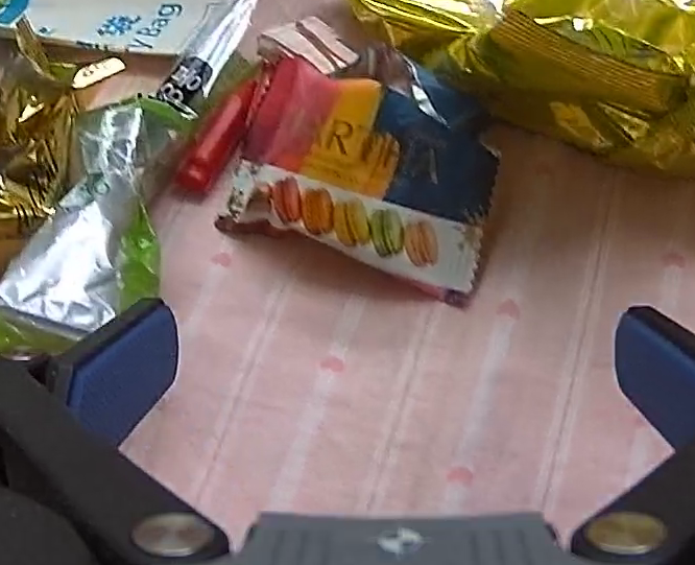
Compute the depth of the spot at pixel (17,33) in camera coordinates. Answer in m. No need to be exact. Return JSON.
Answer: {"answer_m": 0.25}
How far is the spot at pixel (311,266) to the spot at pixel (567,232) in m? No need to be exact. Return JSON.
Answer: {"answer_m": 0.08}
From the spot at pixel (17,33), how far is the spot at pixel (583,168) in m? No need to be exact. Return JSON.
Answer: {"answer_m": 0.20}
What's the depth to the spot at pixel (497,97) in m? No need to be exact. Return JSON.
Answer: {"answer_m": 0.22}
Pick the nearer of the spot at pixel (567,232) and the spot at pixel (687,472). Return JSON.
Answer: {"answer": "spot at pixel (687,472)"}
Depth of the spot at pixel (583,168) from the viewer in m? No need to be exact. Return JSON.
Answer: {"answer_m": 0.23}
Would you say the spot at pixel (321,383) sits under 0.46 metres away from the camera? Return JSON.
Answer: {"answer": true}
